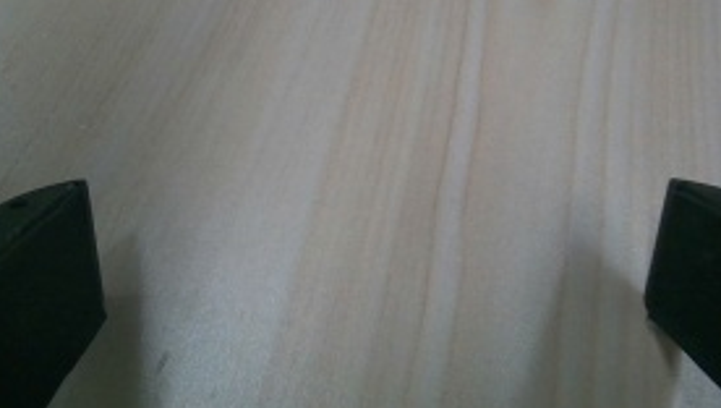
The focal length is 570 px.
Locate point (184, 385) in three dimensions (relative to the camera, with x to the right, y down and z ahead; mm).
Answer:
(-28, 29, 91)

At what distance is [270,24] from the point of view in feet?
0.397

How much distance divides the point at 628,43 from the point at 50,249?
120 millimetres

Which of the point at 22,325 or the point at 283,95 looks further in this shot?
the point at 283,95

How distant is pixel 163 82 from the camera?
0.113m

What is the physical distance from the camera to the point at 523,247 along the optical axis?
105mm

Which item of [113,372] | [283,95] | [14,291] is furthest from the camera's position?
[283,95]

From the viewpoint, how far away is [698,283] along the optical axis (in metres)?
0.076

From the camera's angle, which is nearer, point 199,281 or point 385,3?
point 199,281

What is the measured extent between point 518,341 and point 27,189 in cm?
9.1

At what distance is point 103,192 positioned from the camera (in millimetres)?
103

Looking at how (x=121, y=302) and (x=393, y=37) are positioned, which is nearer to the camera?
(x=121, y=302)

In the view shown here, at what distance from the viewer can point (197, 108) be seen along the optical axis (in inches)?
4.38

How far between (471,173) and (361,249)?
0.026m

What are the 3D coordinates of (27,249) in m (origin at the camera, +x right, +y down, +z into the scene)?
(-0.040, 0.005, 0.065)

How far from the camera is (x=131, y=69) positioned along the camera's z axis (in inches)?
4.48

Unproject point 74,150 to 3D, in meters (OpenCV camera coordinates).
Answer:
(-0.056, -0.010, 0.105)

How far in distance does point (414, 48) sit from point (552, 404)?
7.3 centimetres

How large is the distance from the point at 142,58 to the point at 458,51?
6.7 centimetres

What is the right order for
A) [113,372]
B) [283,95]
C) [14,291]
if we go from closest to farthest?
1. [14,291]
2. [113,372]
3. [283,95]

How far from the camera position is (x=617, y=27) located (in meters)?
0.128

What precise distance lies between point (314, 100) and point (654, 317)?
0.238 feet

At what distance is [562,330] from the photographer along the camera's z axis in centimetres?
10.0
